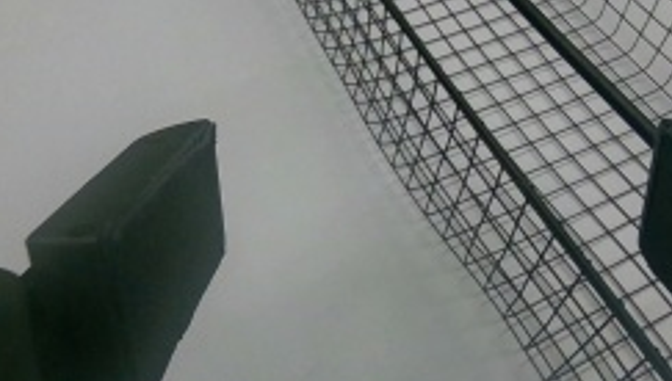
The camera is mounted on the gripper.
The surface at (241, 305) appears at a camera distance of 9.1 inches.
The segment joining the surface at (454, 310) and the surface at (551, 365) has a length of 1.6 inches.
From the viewpoint of this photo, the surface at (338, 28) is 12.4 inches away.
The z-distance from the camera to the surface at (609, 92) is 4.9 inches.
